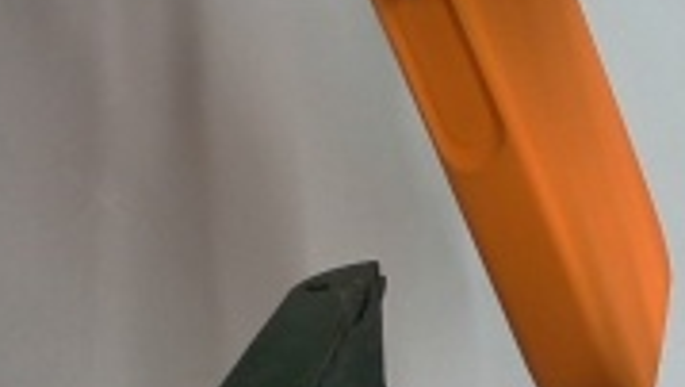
The range from the camera to the spot at 357,70 is 23 centimetres.
Comparing the spot at 679,235 and the spot at 568,277, the smaller distance from the camera belongs to the spot at 568,277.
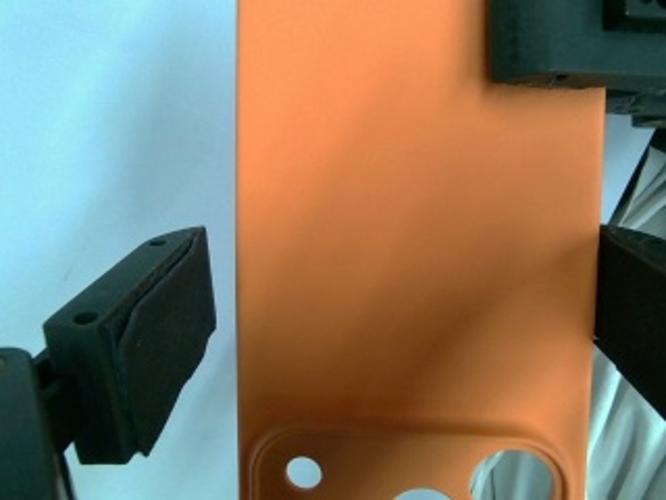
The range from the camera to the spot at 313,90 is 8 centimetres.
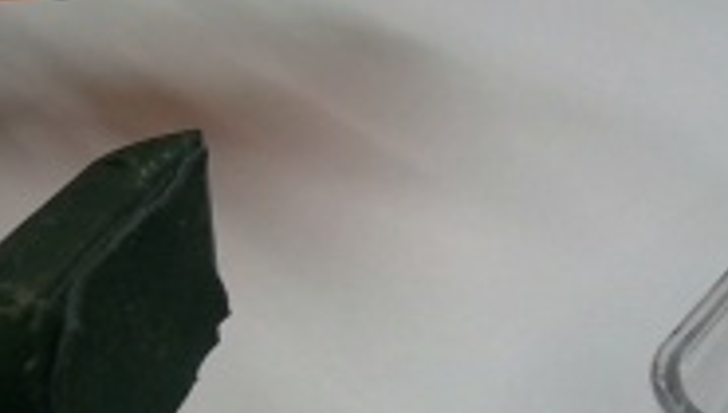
The range from the camera to the spot at 411,371 is 21 centimetres.
